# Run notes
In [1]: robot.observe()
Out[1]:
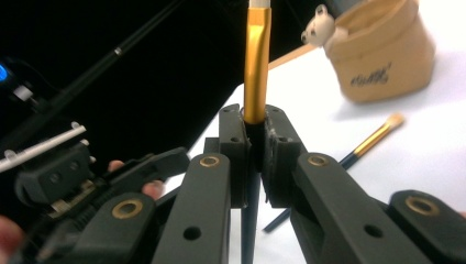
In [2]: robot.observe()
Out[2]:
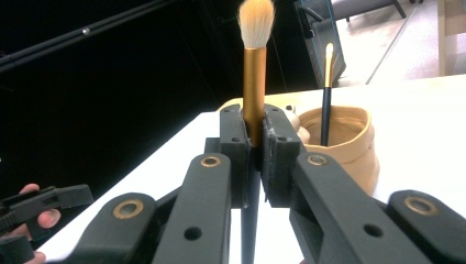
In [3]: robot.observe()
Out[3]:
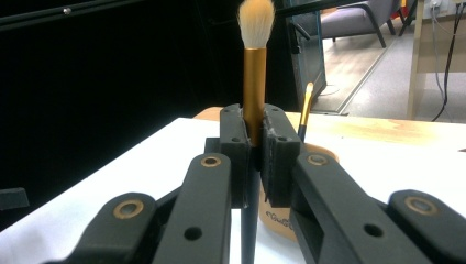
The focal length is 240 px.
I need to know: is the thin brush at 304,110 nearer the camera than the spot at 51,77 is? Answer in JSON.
{"value": true}
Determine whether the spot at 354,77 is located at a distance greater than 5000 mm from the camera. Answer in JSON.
{"value": false}
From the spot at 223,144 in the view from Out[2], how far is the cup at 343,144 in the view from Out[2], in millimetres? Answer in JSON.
{"value_mm": 136}
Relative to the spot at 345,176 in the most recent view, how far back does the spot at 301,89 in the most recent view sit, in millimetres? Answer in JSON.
{"value_mm": 1549}
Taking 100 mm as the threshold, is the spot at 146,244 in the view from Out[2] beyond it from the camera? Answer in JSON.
{"value": false}
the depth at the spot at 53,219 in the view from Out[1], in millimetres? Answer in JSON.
{"value_mm": 183}
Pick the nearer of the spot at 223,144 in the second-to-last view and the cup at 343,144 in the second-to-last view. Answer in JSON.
{"value": "spot at 223,144 in the second-to-last view"}
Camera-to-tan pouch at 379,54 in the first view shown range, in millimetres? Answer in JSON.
{"value_mm": 198}
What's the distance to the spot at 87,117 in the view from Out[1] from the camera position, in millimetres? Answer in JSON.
{"value_mm": 1029}
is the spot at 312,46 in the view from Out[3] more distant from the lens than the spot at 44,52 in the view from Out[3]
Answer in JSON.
{"value": true}
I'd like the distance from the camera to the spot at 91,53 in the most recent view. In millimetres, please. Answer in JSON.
{"value_mm": 1030}
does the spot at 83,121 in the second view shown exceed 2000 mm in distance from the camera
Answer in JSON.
{"value": false}
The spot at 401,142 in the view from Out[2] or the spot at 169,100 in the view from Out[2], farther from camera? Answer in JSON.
{"value": "spot at 169,100 in the view from Out[2]"}
